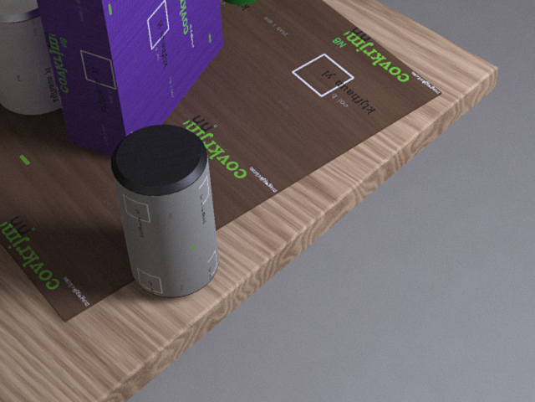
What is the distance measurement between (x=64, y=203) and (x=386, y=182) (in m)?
0.956

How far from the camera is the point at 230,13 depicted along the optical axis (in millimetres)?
1088

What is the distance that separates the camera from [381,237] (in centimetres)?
176.0

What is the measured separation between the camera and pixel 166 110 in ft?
3.266

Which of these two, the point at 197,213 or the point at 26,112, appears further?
the point at 26,112

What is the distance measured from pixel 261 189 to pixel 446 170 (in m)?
0.945

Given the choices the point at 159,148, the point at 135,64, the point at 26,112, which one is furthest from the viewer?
the point at 26,112

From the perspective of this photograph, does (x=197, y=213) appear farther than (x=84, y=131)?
No

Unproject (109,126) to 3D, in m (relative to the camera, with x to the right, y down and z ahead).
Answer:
(-0.126, -0.060, 0.943)

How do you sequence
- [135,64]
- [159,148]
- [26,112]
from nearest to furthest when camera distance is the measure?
1. [159,148]
2. [135,64]
3. [26,112]

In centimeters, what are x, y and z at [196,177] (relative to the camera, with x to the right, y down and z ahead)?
(-4.7, -1.6, 79.4)

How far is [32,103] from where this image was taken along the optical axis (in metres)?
0.992

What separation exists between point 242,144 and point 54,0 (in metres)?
0.203

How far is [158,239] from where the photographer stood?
0.821m

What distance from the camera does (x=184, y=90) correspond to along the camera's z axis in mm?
1014

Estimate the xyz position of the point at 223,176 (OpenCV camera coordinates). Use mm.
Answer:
(-35, -20, 955)

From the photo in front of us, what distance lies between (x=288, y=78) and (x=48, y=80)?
206 millimetres

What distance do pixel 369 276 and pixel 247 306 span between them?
184 millimetres

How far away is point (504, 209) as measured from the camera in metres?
1.787

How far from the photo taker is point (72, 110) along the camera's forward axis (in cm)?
95.3

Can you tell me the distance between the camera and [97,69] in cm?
89.9

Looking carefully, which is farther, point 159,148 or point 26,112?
point 26,112

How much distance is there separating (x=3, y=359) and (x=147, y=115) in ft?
0.773
